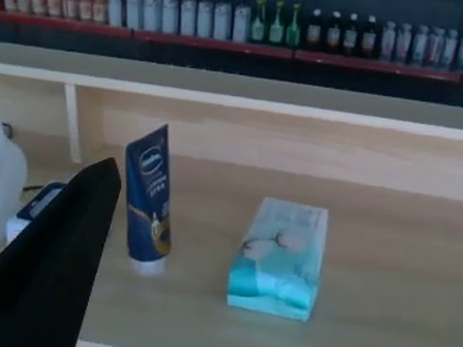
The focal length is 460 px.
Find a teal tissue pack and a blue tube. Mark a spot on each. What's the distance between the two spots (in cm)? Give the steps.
Teal tissue pack: at (275, 272), depth ≈ 53.4 cm
Blue tube: at (148, 149), depth ≈ 49.9 cm
Offset in the image plane ≈ 19.9 cm
Depth offset = 53.4 - 49.9 = 3.5 cm
Total distance = √(offset in the image plane² + depth offset²) = √(19.9² + 3.5²) = 20.2 cm
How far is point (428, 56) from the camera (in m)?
2.21
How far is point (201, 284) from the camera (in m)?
0.56
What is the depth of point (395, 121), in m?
0.73
